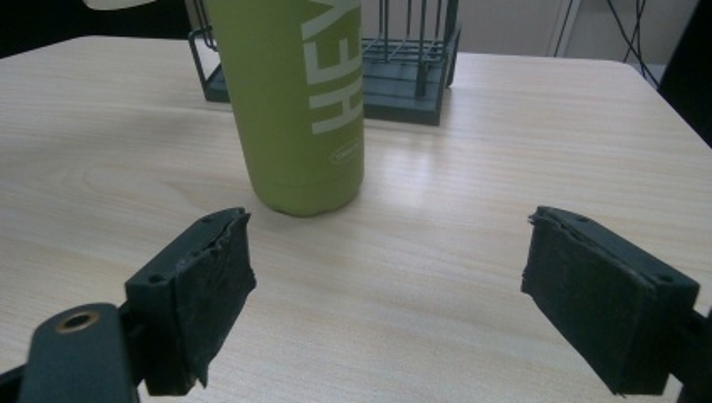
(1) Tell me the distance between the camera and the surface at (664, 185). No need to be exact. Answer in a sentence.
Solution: The z-distance from the camera to the surface at (664, 185) is 23 centimeters.
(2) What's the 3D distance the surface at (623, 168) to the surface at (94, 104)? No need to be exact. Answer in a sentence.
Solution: The distance separating the surface at (623, 168) and the surface at (94, 104) is roughly 46 centimeters.
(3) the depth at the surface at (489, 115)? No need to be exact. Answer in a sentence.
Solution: The distance from the camera to the surface at (489, 115) is 31 centimeters.
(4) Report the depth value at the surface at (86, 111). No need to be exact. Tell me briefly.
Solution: The depth of the surface at (86, 111) is 35 centimeters.
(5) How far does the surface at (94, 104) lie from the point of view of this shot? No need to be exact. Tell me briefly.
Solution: The scene depth at the surface at (94, 104) is 36 centimeters.
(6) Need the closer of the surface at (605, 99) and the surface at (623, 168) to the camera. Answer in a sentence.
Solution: The nearer to the camera, of the surface at (605, 99) and the surface at (623, 168), is the surface at (623, 168).
